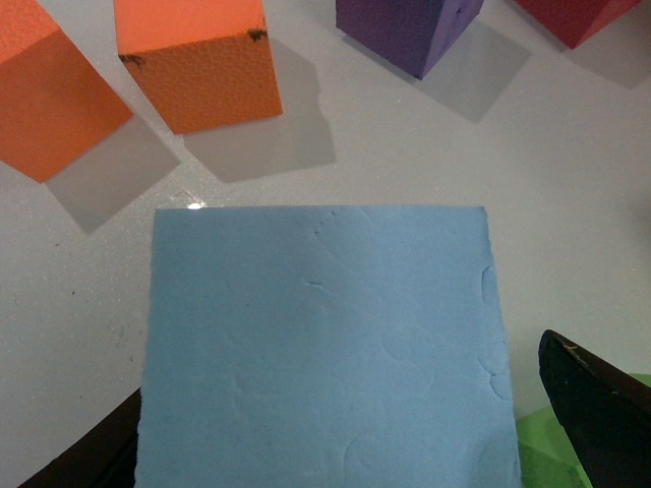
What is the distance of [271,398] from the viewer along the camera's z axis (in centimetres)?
6.3

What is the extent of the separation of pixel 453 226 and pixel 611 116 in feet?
0.682

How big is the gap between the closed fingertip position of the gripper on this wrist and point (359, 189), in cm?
11.8

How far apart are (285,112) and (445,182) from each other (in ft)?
0.305

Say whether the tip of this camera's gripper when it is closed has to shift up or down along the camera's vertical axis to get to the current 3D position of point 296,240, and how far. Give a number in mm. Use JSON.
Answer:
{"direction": "up", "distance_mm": 23}

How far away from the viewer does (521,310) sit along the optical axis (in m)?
0.188

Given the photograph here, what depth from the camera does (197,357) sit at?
0.065 m

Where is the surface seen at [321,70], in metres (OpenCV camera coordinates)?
(-0.002, -0.101, 0.227)

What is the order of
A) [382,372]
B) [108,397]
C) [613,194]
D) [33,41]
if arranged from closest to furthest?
[382,372] → [33,41] → [108,397] → [613,194]

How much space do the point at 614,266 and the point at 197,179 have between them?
0.692 feet

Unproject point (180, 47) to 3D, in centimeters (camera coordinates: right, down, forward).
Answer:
(-5.6, -7.8, 15.6)

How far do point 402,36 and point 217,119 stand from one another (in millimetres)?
104

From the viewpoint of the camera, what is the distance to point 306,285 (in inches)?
2.70

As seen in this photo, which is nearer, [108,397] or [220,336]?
[220,336]

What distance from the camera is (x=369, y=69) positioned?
22.7cm

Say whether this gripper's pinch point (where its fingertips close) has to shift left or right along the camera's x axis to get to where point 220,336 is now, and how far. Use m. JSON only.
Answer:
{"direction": "left", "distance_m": 0.026}

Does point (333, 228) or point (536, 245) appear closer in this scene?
point (333, 228)

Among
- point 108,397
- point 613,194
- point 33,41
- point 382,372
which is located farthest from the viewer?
point 613,194

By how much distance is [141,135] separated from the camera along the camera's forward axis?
8.58 inches

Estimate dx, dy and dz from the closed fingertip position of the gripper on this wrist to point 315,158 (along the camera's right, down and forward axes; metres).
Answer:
(-0.014, -0.069, 0.110)

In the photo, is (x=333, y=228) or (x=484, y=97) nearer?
(x=333, y=228)

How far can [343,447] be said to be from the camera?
2.43 inches

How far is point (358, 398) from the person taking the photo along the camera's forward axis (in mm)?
64

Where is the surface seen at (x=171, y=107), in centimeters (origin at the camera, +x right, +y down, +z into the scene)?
(-7.2, -6.7, 19.0)

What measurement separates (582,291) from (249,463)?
0.610ft

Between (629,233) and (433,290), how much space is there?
185mm

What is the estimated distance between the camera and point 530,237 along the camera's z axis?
0.651 feet
